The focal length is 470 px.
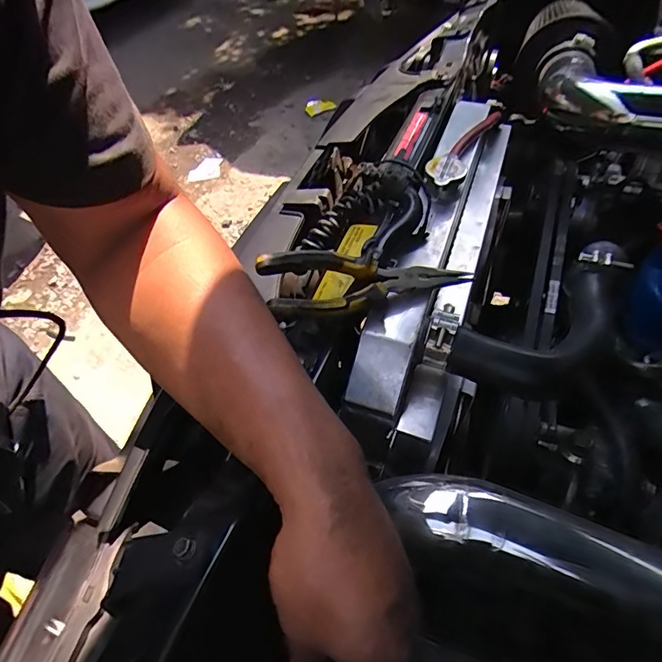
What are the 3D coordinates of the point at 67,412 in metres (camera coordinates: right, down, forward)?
(-0.304, 0.094, 0.547)

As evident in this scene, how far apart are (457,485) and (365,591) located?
0.123m

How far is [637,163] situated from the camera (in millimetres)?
624

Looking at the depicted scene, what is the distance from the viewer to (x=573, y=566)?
0.319 meters

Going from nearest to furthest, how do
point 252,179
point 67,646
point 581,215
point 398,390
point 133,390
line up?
point 67,646 < point 398,390 < point 581,215 < point 133,390 < point 252,179

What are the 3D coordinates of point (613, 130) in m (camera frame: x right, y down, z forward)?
(0.344, -0.244, 0.579)

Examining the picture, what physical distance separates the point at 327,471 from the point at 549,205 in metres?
0.572

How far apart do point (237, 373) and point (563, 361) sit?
10.52 inches

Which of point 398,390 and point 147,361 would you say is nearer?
point 147,361

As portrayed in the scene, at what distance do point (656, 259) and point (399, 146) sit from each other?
0.317 m

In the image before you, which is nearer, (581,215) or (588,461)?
(588,461)

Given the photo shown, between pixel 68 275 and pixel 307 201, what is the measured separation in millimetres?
1652

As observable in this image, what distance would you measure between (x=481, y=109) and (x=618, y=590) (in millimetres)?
539

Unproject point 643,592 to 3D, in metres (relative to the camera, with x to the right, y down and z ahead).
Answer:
(0.206, 0.172, 0.313)

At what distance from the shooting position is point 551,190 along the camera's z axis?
0.658 metres

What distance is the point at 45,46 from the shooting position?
221 mm

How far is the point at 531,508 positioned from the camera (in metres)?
0.333

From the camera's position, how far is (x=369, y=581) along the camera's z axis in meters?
0.247

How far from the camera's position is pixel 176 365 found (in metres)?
0.300

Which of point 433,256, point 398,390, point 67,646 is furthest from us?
point 433,256

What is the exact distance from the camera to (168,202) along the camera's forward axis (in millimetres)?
317

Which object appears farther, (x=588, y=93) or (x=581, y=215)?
(x=581, y=215)

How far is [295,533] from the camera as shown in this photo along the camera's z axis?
25.1 cm
